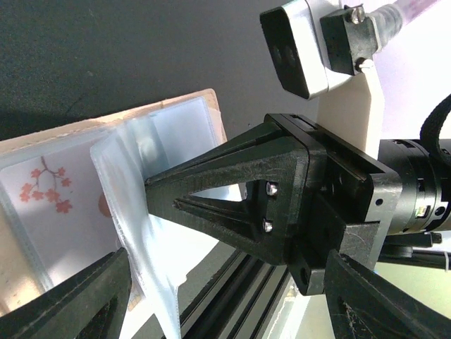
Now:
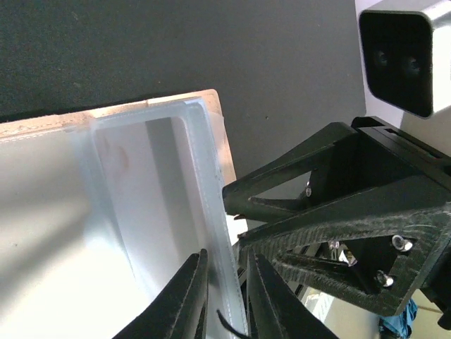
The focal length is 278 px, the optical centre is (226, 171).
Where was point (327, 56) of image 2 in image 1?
hidden
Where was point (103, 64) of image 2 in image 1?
[113, 58]
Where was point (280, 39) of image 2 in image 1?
[260, 54]
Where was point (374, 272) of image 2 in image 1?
moved
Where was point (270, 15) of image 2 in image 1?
[252, 32]
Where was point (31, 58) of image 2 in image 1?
[53, 45]
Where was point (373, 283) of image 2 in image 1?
moved
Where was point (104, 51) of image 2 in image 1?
[114, 46]
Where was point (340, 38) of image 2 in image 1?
hidden
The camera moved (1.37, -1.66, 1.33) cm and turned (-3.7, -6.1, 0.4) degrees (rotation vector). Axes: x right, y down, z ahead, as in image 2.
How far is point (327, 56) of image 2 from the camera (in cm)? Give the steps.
Same point in image 1: hidden, so can't triangulate
Estimated depth ~ 37.2 cm
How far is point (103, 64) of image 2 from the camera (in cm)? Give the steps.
Same point in image 1: (113, 58)
Lens distortion: small
Corrected for the turn = (113, 58) rotated by (3.7, 6.1, -0.4) degrees = (143, 42)
Shift in x = 143 - 103 = 40 px
Pixels from centre = 143 - 226 = -83 px
Depth = (focal length * move right - pixels from centre * move ahead) / shift = (278 * 1.37 - (-83) * 1.33) / 40 = (380.86 - (-110.39)) / 40 = 491.25 / 40 = 12.3 cm
